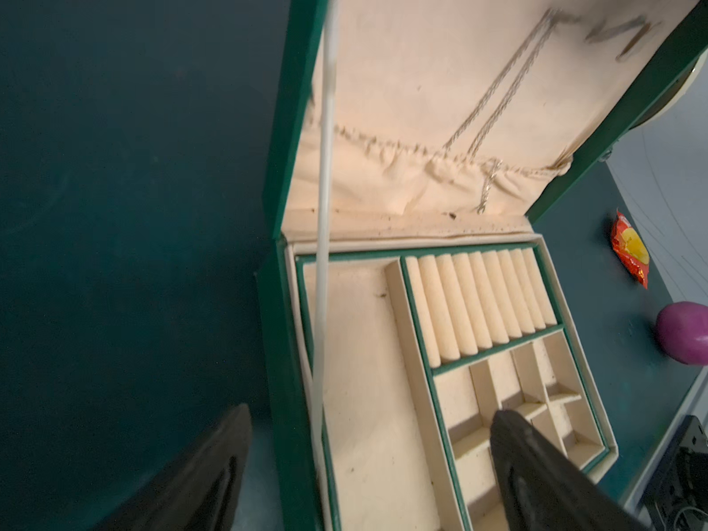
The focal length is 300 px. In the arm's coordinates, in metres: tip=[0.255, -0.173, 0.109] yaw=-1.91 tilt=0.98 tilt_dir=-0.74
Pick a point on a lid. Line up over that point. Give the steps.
Lid: at (478, 89)
Where the gripper would land: (327, 418)
Error right in the picture ≈ 0.049 m
Error up in the picture ≈ 0.146 m
Picture right, in the arm's axes = (cos(yaw), sin(yaw)) = (cos(-1.91), sin(-1.91)) = (-0.333, -0.943)
Picture up, in the arm's axes = (-sin(yaw), cos(yaw)) = (0.943, -0.333)
Move = error right × picture right + error up × picture up = 0.049 × (-0.333, -0.943) + 0.146 × (0.943, -0.333) = (0.121, -0.095) m
New position = tip + move = (0.255, -0.173) + (0.121, -0.095) = (0.376, -0.268) m
Length of the move = √(0.121² + (-0.095)²) = 0.154 m
Lined up before the move (within 0.02 m)? 0.154 ≥ 0.02, so no
